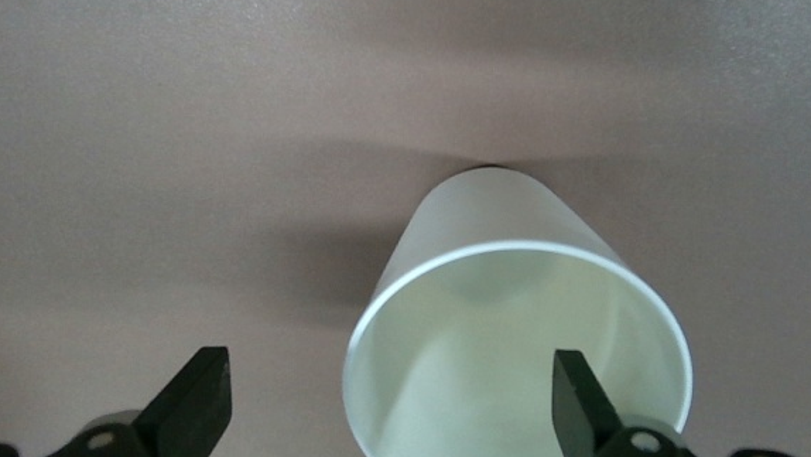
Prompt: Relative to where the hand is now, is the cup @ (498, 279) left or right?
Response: right

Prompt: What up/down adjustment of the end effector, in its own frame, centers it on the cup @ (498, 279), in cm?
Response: up 1.8cm

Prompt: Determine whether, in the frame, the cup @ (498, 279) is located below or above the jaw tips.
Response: above

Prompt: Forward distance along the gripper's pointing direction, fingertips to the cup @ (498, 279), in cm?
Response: 4.3cm

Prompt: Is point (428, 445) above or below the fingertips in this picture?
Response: below

